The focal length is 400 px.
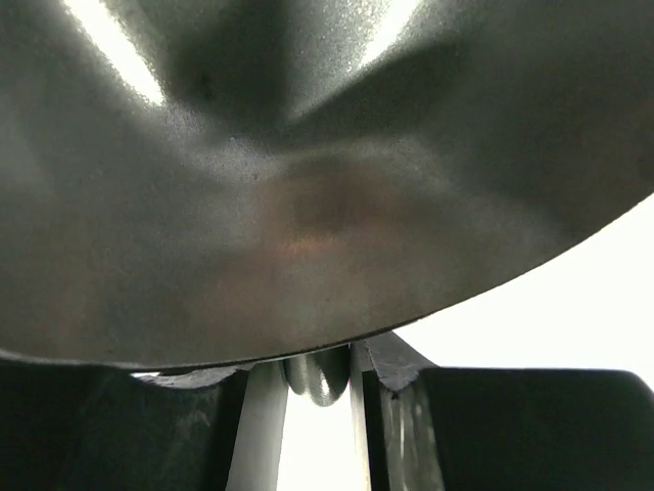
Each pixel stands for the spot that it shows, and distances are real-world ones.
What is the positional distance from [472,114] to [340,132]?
0.126 ft

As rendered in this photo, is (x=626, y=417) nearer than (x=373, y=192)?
Yes

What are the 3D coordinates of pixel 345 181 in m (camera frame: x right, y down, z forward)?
(0.003, -0.018, 0.118)

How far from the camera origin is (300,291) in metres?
0.096

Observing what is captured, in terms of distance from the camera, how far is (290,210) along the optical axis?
113mm

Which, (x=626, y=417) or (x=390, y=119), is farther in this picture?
(x=390, y=119)

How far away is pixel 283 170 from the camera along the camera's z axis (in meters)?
0.119

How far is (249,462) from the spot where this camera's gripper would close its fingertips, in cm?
8.8

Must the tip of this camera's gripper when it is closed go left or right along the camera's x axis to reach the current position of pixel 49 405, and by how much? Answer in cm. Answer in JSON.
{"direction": "left", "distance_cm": 1.8}

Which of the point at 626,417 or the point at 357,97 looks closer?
the point at 626,417

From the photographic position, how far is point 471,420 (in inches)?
1.22

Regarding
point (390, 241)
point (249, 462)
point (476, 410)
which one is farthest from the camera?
point (390, 241)

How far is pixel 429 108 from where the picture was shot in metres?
0.119

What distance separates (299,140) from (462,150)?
4.8 centimetres

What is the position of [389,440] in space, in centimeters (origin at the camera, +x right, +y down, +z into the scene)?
(0.4, 1.5, 3.0)

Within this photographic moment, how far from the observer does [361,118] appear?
12.1 centimetres

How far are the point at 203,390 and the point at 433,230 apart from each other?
0.077 meters

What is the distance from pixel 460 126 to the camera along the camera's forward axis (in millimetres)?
116

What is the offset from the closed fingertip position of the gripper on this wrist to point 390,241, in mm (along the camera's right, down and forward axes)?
(20, -19, -43)

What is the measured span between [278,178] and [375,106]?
3.6 centimetres

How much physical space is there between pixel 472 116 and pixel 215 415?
0.103m

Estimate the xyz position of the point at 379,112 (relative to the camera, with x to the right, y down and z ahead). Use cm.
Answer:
(1.3, -3.9, 12.0)

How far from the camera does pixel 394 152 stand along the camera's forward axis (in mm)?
120

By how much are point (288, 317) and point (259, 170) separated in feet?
0.157

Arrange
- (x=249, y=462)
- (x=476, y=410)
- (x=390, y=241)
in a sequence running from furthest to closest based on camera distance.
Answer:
(x=390, y=241) > (x=249, y=462) > (x=476, y=410)

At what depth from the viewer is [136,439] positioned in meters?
0.032
